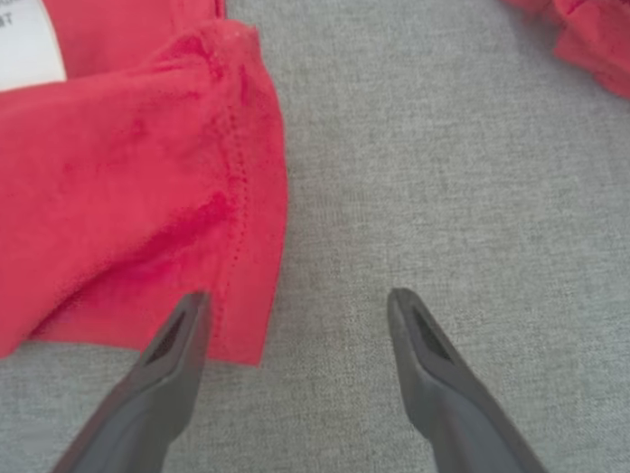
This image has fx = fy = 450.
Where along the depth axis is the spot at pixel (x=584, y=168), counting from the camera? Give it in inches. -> 6 inches
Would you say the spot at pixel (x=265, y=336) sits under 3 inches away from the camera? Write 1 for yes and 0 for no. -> 0
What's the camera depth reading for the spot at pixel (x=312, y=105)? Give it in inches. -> 6 inches
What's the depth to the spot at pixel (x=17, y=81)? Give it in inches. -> 5 inches
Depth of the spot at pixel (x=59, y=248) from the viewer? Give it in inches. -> 5 inches
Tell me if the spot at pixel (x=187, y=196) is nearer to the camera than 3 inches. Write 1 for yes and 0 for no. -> 0
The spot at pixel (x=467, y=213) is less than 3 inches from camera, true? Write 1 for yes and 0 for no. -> 0
